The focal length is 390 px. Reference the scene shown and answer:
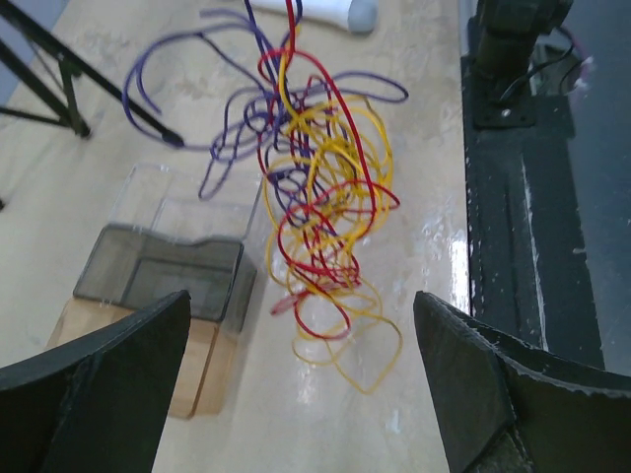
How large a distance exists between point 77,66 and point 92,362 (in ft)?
1.470

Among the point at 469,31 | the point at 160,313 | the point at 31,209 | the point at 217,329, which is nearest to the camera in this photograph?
the point at 160,313

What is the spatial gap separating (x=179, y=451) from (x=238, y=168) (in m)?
0.321

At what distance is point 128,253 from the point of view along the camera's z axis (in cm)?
43.6

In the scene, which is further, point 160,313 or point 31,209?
point 31,209

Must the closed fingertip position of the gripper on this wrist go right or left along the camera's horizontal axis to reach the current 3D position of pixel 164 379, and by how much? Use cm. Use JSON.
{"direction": "left", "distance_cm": 4.3}

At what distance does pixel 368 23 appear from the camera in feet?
1.807

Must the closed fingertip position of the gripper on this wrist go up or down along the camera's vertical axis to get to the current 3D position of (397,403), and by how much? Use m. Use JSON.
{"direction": "down", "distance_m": 0.127}

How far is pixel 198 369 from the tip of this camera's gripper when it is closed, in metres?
0.220

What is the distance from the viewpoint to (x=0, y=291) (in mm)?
460

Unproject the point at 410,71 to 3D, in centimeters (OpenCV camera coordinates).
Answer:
(12.2, -23.2, 52.7)

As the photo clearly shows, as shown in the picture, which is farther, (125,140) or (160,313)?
(125,140)

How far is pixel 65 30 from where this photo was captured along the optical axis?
67.8 cm

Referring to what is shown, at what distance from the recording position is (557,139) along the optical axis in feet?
1.447

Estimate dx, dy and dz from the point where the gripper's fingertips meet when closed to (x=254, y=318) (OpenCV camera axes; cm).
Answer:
(-6.2, 5.9, 25.6)

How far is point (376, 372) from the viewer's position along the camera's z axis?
36.6 cm

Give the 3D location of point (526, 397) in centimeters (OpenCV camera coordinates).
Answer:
(3.8, 2.9, 7.0)

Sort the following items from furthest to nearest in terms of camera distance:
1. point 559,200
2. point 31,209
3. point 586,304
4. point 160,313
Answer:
point 31,209 → point 559,200 → point 586,304 → point 160,313

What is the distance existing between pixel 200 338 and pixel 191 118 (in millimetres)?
337

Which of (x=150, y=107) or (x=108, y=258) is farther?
(x=150, y=107)

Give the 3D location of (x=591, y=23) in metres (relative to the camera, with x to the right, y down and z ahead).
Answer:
(0.361, -0.291, 0.511)

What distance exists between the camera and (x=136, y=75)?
1.953ft

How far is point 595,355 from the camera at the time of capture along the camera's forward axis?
34.0 centimetres

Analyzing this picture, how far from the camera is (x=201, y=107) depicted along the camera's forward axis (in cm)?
54.8

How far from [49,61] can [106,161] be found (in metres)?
0.281

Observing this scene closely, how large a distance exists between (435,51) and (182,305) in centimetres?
53.4

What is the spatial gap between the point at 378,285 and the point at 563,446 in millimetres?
343
